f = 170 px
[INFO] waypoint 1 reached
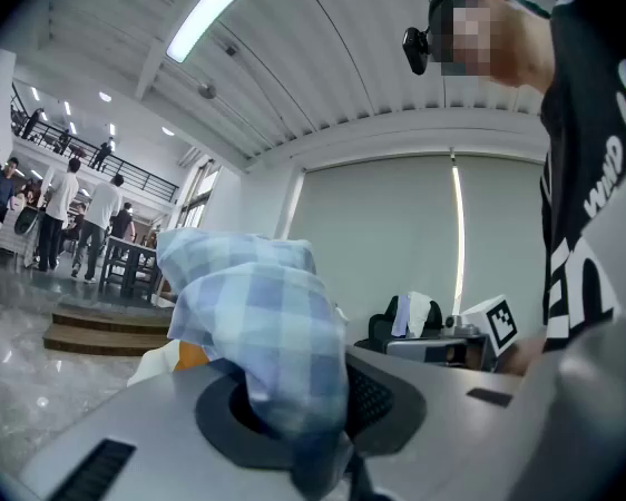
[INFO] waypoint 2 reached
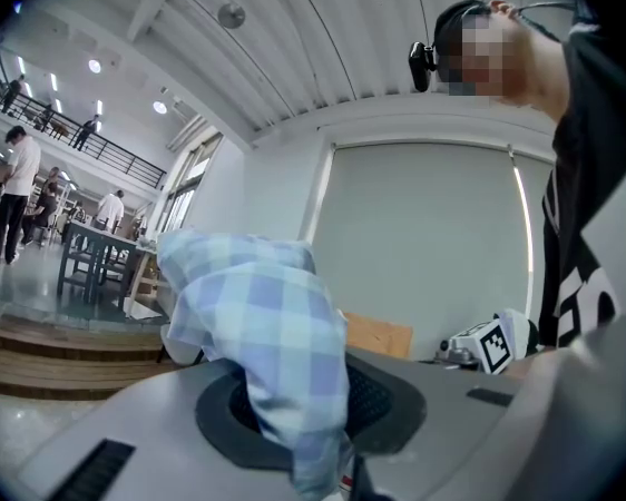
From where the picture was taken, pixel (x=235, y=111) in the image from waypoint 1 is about 1.66 m away.
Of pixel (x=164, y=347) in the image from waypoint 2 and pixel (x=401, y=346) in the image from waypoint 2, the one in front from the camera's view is pixel (x=401, y=346) in the image from waypoint 2.
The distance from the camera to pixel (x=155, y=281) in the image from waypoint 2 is 1.36 m.
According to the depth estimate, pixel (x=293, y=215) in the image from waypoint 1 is 2.08 m from the camera.
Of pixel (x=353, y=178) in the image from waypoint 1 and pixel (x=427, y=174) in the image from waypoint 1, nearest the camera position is pixel (x=427, y=174) in the image from waypoint 1.
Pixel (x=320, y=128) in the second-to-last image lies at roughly 1.85 m from the camera.
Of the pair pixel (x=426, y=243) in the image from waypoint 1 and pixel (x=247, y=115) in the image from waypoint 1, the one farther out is pixel (x=247, y=115) in the image from waypoint 1.
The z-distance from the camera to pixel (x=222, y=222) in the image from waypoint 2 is 1.86 m.
